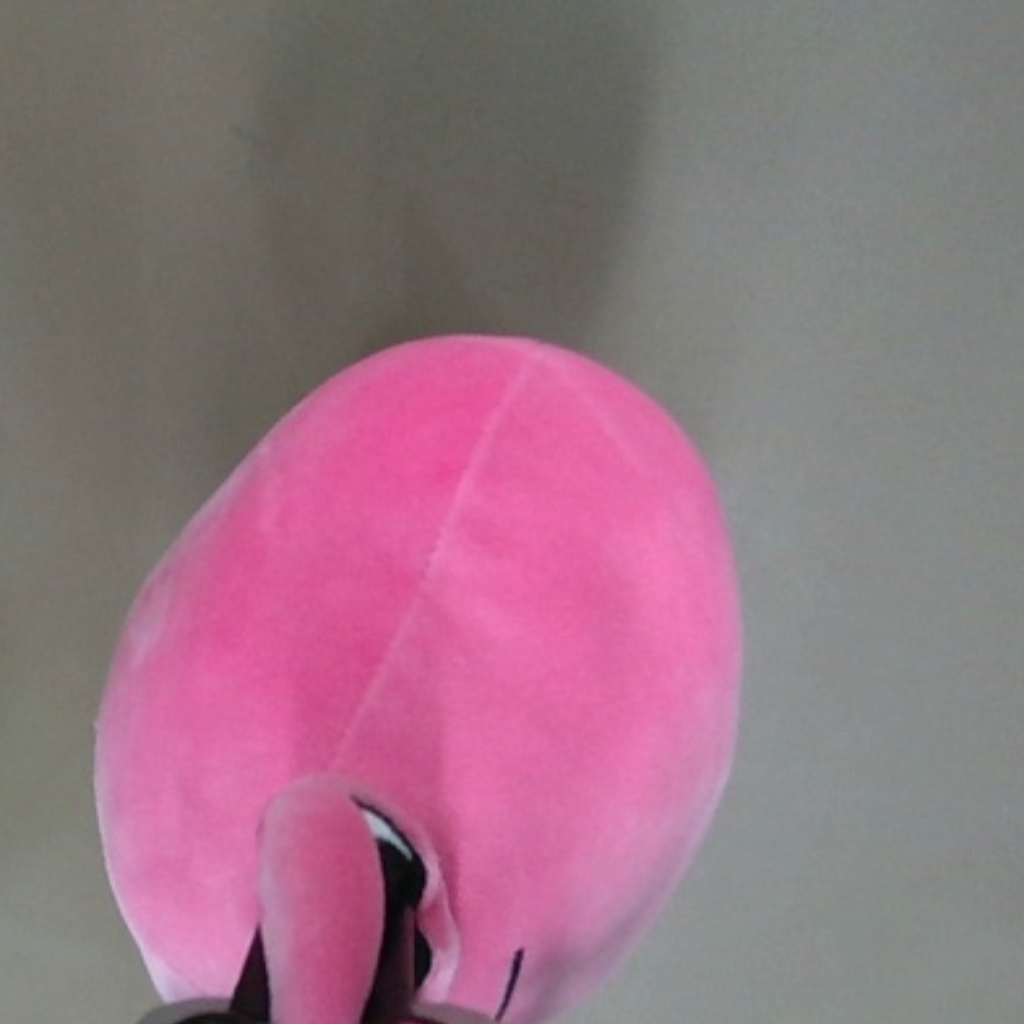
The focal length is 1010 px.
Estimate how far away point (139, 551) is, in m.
0.58
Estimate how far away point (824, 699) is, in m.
0.53
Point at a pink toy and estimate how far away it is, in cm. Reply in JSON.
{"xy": [446, 613], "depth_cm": 18.2}
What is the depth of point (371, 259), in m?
0.48
